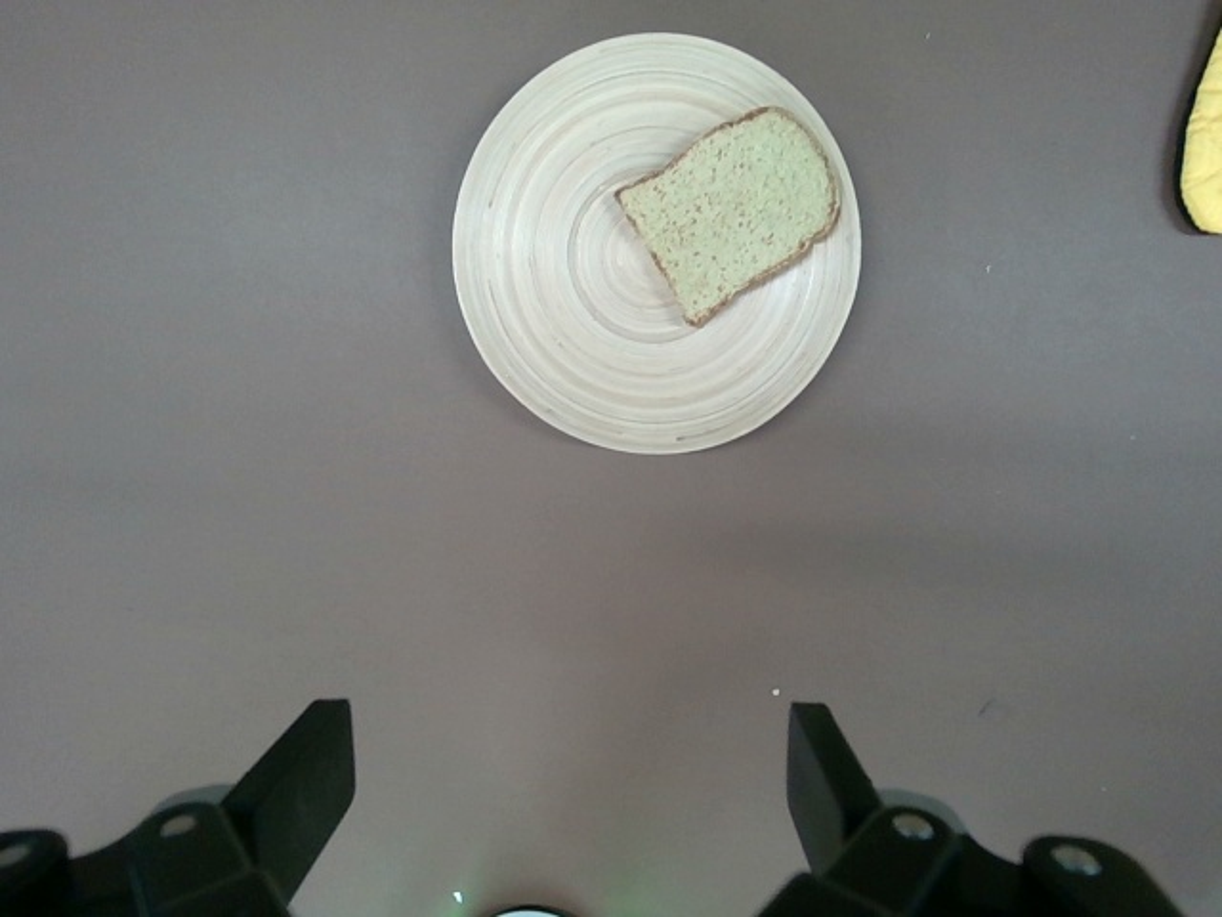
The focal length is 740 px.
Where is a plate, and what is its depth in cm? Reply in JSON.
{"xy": [569, 314], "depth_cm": 58.5}
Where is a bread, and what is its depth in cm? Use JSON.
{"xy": [739, 205], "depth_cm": 53.9}
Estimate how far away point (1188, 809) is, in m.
0.668
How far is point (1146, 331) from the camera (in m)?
0.588
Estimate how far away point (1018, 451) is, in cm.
61.0
